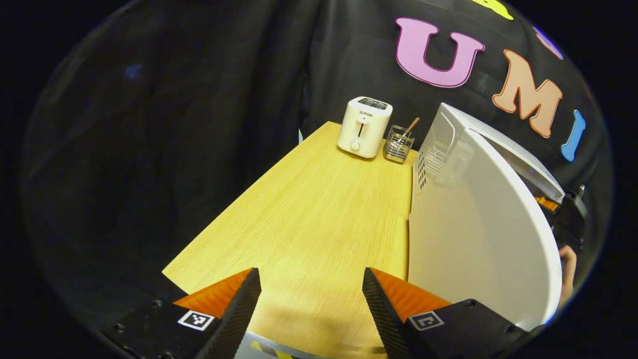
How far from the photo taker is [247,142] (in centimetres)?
61.1

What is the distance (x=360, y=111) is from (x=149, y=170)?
1.765ft

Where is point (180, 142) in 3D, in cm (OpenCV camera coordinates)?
(-31.5, -10.1, 36.9)

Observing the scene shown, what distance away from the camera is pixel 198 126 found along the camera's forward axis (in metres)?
0.40

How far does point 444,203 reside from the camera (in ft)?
0.86

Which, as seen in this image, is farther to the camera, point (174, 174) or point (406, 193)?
point (406, 193)

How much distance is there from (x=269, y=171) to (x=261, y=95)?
0.32m

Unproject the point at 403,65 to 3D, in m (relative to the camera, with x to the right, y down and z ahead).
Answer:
(0.316, -0.479, 0.576)

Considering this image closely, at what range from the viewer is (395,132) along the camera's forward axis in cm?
63.2

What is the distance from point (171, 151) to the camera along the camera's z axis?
1.159 ft

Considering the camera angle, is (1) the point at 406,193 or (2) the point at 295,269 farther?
(1) the point at 406,193

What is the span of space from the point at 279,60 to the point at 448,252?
708mm

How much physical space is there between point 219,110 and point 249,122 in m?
0.15

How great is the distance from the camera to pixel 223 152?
1.663 ft

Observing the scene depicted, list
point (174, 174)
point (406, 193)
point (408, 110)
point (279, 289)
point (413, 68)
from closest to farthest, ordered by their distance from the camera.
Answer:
point (279, 289) → point (174, 174) → point (406, 193) → point (413, 68) → point (408, 110)

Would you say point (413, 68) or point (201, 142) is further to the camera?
point (413, 68)

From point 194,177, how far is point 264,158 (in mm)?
323

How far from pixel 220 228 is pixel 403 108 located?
0.74m

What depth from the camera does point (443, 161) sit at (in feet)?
1.06

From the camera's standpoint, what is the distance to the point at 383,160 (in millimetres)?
605

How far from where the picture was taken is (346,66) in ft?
2.12

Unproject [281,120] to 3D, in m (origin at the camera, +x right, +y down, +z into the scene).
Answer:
(-0.144, -0.260, 0.735)

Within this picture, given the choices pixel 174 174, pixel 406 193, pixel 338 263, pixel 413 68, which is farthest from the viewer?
pixel 413 68
